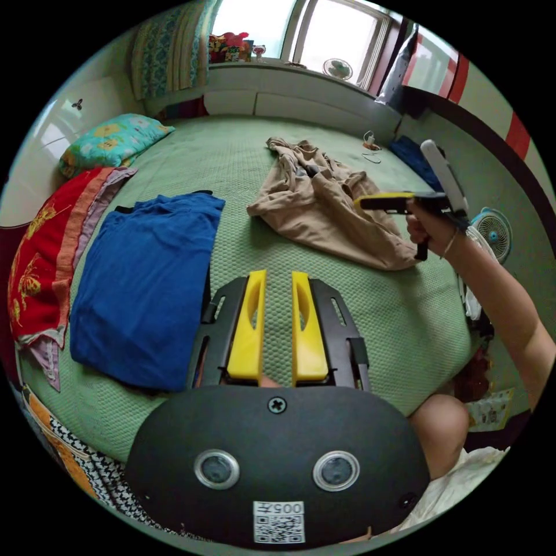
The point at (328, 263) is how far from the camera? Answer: 33.4cm
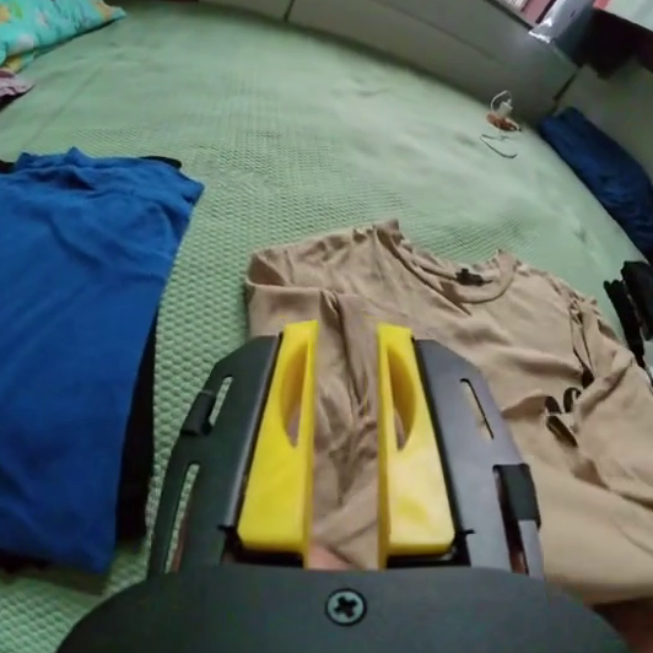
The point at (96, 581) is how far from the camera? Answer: 18.1cm
